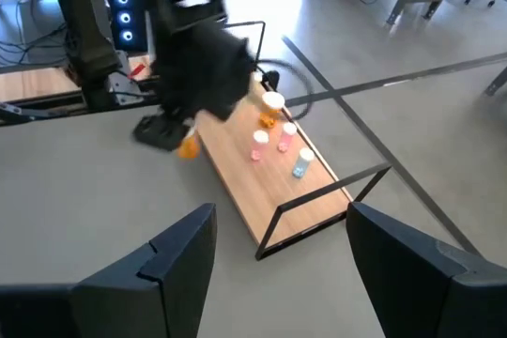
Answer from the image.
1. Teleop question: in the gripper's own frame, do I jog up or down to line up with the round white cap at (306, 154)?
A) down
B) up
A)
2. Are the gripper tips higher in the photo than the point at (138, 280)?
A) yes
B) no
A)
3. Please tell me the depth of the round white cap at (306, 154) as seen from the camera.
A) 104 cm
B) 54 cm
B)
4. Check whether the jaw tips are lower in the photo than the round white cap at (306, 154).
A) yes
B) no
A)
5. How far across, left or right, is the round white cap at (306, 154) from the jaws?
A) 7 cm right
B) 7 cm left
A)
